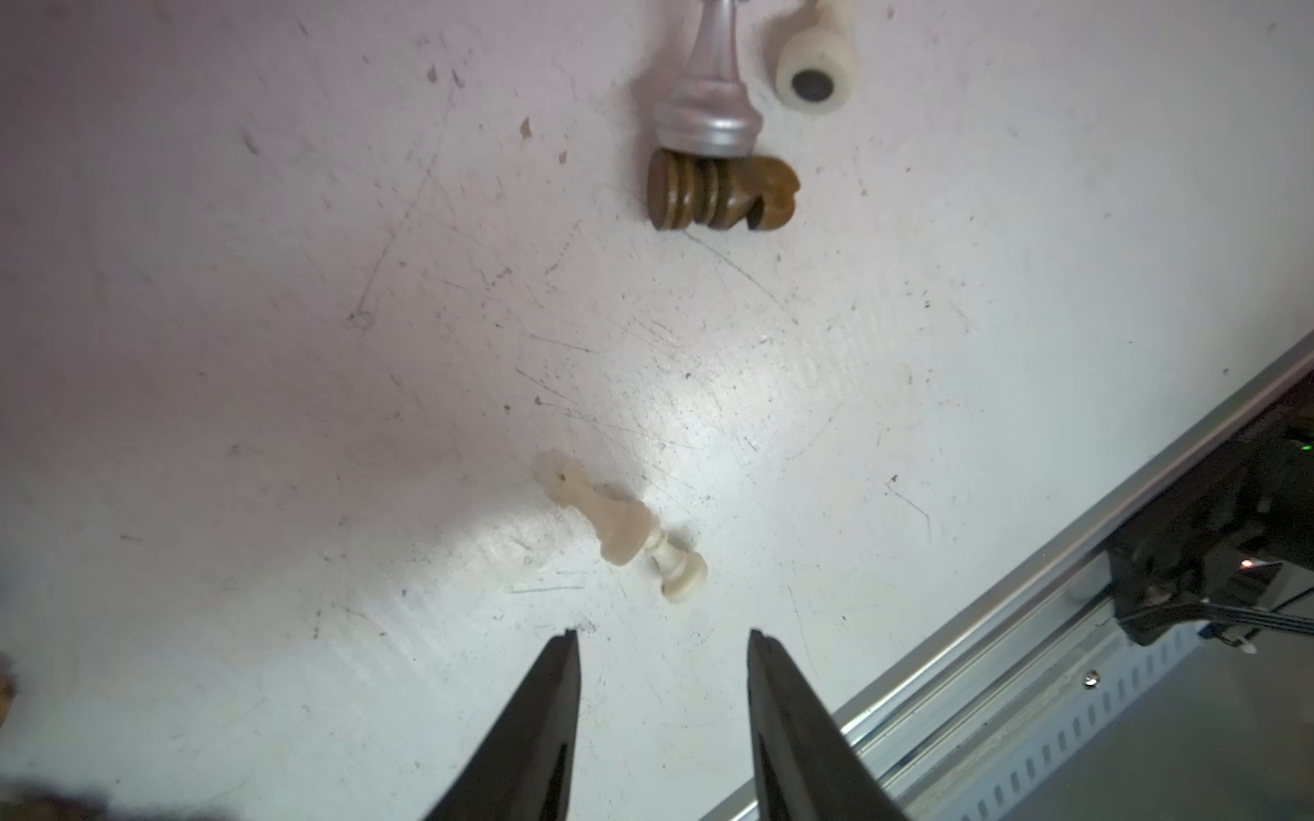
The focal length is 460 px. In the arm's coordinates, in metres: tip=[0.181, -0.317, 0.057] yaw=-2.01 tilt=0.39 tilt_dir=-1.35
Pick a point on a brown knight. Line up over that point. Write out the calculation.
Brown knight: at (718, 192)
Going straight down, the gripper lands at: (614, 554)
Error right in the picture: about 0.025 m
Error up in the picture: about 0.091 m
Picture right, in the arm's axes = (cos(yaw), sin(yaw)) = (cos(-2.01), sin(-2.01)) = (-0.425, -0.905)
Picture up, in the arm's axes = (-sin(yaw), cos(yaw)) = (0.905, -0.425)
Move = error right * picture right + error up * picture up = 0.025 * (-0.425, -0.905) + 0.091 * (0.905, -0.425) = (0.072, -0.061) m
Goal = tip + move = (0.181, -0.317) + (0.072, -0.061) = (0.253, -0.378) m
Distance to move = sqrt(0.072^2 + (-0.061)^2) = 0.094 m
Lined up to begin with (within 0.02 m)? 0.094 >= 0.02, so no
